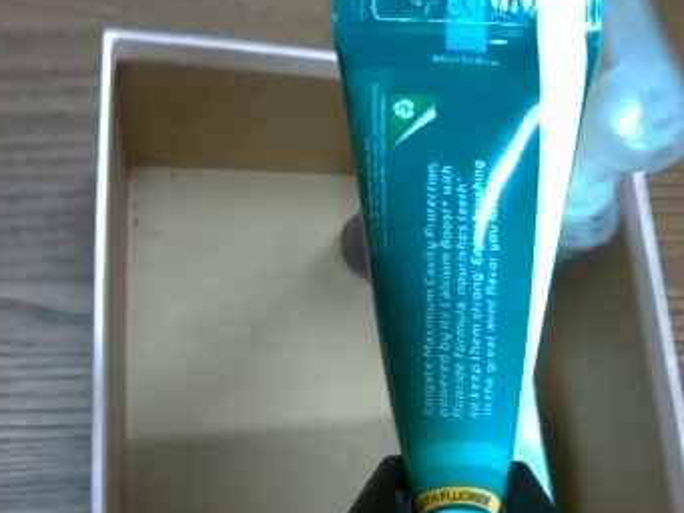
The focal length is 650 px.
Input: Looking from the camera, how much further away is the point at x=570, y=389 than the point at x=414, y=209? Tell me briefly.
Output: Estimated 0.202 m.
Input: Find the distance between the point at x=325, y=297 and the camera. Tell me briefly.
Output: Depth: 0.301 m.
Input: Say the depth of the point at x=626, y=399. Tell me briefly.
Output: Around 0.237 m.
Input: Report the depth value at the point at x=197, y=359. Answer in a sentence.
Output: The camera is 0.282 m from the point at x=197, y=359.
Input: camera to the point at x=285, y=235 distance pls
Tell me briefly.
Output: Depth: 0.304 m.
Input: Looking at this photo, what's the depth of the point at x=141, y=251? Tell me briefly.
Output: Roughly 0.288 m.
